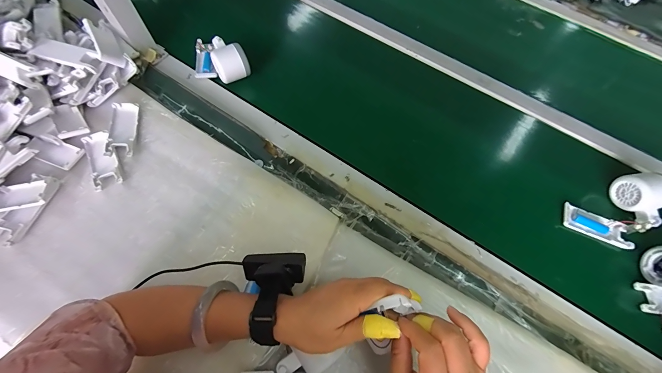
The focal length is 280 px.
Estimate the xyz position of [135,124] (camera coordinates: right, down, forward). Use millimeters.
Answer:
(-321, -101, 467)

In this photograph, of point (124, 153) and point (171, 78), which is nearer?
point (124, 153)

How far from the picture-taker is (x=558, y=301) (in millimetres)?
405

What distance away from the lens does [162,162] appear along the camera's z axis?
1.490 feet

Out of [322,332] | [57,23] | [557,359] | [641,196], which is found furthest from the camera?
[57,23]

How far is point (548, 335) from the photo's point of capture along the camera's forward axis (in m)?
0.380

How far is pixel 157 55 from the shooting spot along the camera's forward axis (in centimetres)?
54.6

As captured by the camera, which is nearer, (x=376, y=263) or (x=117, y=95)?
(x=376, y=263)

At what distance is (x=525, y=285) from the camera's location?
41.2 cm

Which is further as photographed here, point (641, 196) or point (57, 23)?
point (57, 23)

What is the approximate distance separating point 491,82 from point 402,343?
53.0cm

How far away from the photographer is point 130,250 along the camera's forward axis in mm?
392

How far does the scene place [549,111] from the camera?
0.533m

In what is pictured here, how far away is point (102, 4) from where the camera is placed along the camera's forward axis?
18.33 inches

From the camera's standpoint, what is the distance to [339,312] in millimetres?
268

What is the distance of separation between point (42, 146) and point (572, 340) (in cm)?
81.5

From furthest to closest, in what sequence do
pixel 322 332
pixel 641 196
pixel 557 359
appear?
pixel 641 196
pixel 557 359
pixel 322 332

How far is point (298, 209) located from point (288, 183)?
48 mm

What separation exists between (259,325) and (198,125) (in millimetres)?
359

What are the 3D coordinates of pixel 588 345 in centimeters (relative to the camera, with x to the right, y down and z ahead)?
(34.5, 21.4, 38.2)

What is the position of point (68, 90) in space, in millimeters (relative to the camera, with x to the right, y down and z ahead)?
(-411, -150, 445)

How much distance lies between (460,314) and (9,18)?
74.9 cm

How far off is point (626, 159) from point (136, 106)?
2.849ft
